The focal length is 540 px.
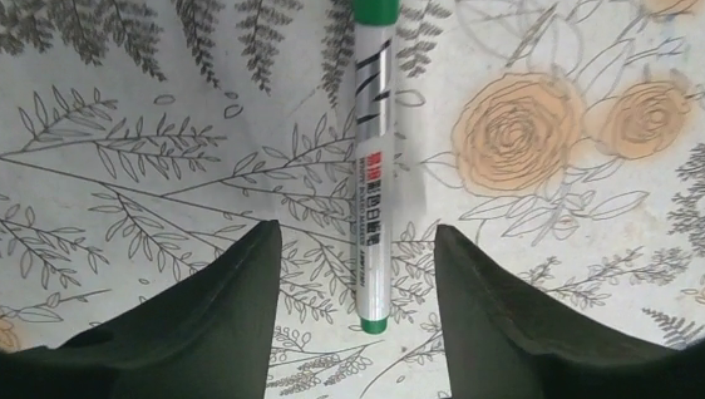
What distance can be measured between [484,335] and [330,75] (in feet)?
0.254

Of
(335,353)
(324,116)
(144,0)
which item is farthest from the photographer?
(335,353)

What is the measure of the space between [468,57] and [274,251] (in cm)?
7.1

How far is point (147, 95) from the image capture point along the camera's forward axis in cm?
13.3

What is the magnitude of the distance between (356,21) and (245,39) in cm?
2.7

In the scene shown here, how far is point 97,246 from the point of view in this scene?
0.155 metres

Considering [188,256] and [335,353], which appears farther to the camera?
[335,353]

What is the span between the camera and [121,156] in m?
0.141

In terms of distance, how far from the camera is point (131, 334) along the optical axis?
0.075 metres

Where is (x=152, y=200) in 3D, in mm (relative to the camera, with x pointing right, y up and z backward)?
(-55, 0, -150)

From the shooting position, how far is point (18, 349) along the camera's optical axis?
0.171 m

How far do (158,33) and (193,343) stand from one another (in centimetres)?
8.2

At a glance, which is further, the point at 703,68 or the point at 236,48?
the point at 703,68

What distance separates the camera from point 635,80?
150 mm

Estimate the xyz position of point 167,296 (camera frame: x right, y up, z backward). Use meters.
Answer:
(-0.032, -0.016, -0.094)

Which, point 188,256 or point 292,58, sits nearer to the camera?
point 292,58

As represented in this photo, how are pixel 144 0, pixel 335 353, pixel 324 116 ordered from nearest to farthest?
1. pixel 144 0
2. pixel 324 116
3. pixel 335 353

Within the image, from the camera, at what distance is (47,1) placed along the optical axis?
11.8cm

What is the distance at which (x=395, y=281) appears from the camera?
17.8cm

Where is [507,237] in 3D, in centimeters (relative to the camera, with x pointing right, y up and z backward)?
(5.0, -1.2, -17.5)

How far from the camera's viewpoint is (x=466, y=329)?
102 millimetres

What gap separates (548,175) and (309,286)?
0.083 meters

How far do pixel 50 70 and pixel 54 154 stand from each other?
0.075ft
